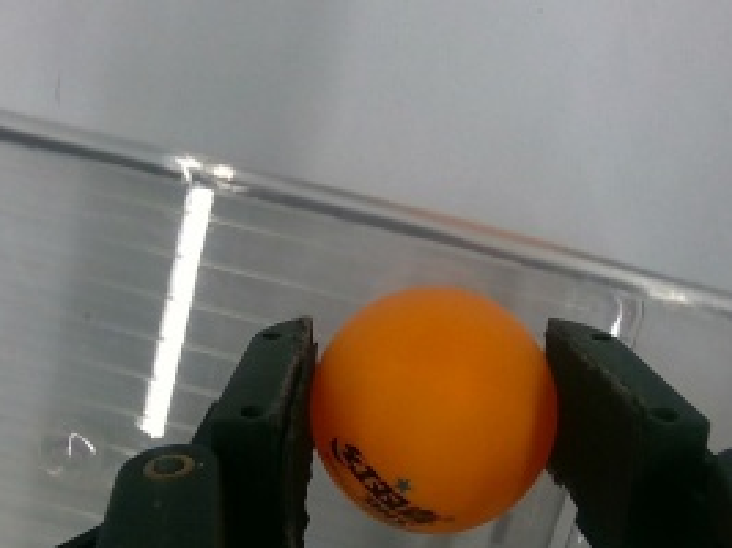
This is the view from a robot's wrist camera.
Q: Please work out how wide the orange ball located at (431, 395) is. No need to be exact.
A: Around 4 cm, I'd say.
